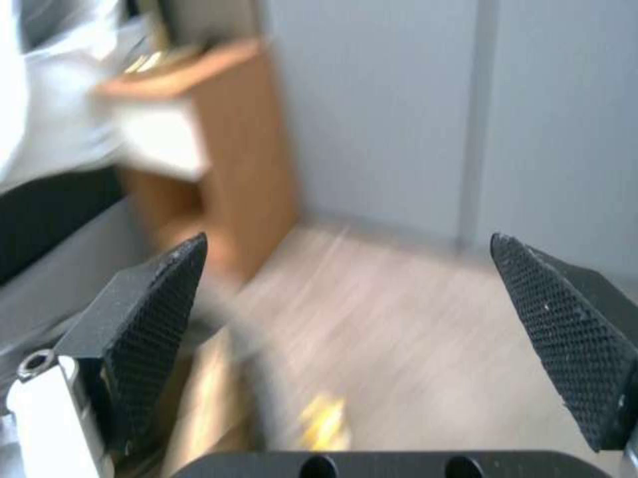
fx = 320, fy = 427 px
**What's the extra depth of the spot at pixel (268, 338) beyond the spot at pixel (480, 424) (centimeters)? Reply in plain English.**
The distance from the camera to the spot at pixel (268, 338) exceeds that to the spot at pixel (480, 424) by 23.8 cm.

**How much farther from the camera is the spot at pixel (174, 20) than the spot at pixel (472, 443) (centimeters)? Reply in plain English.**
How much farther the spot at pixel (174, 20) is than the spot at pixel (472, 443) from the camera: 49.1 cm.

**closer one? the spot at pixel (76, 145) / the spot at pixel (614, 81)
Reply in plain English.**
In the depth comparison of the spot at pixel (76, 145) and the spot at pixel (614, 81), the closer one is the spot at pixel (614, 81).

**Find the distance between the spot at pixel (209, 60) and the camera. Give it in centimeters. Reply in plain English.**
The range from the camera to the spot at pixel (209, 60) is 83.7 cm.

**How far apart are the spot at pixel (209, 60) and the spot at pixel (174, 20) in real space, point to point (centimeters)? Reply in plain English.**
The distance of the spot at pixel (209, 60) from the spot at pixel (174, 20) is about 32.0 cm.

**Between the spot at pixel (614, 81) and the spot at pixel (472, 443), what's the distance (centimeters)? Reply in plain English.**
The distance of the spot at pixel (614, 81) from the spot at pixel (472, 443) is about 53.2 cm.

